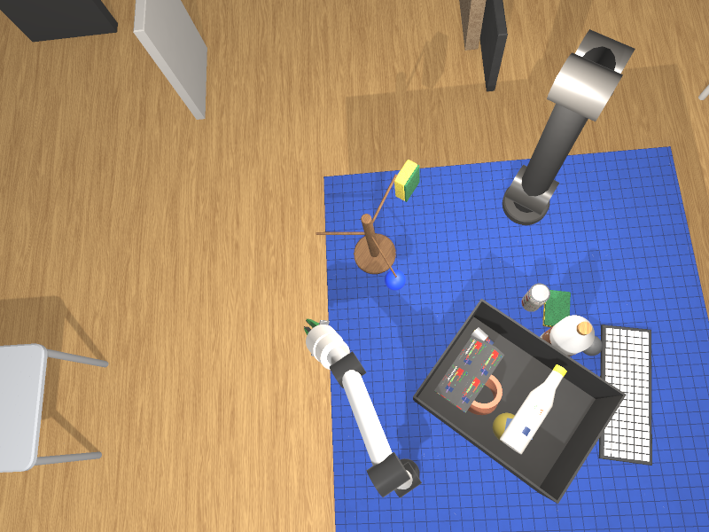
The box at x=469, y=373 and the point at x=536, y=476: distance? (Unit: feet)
1.2 ft
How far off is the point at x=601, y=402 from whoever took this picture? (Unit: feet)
4.8 ft
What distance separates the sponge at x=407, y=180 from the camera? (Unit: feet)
4.8 ft
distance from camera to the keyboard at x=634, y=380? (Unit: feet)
5.0 ft
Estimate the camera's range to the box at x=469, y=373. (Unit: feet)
4.7 ft
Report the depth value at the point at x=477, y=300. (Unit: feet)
5.4 ft
